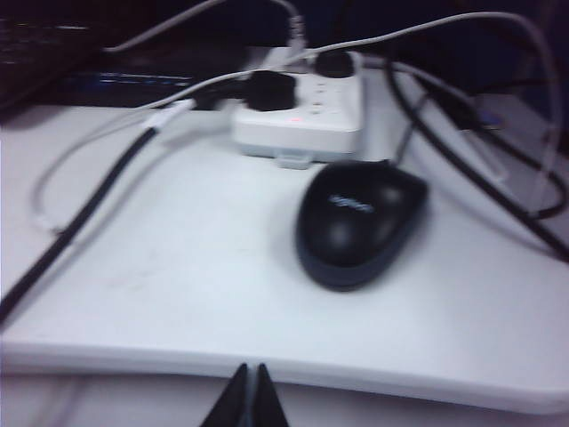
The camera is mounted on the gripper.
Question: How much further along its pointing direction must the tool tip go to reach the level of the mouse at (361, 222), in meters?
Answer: 0.104 meters along the approach axis.

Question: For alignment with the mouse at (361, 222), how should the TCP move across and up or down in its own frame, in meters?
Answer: The gripper should go 0.042 meters right and 0.026 meters down.

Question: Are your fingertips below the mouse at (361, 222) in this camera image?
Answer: Yes.

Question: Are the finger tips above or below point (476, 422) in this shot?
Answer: The finger tips appear above point (476, 422) in the shot.

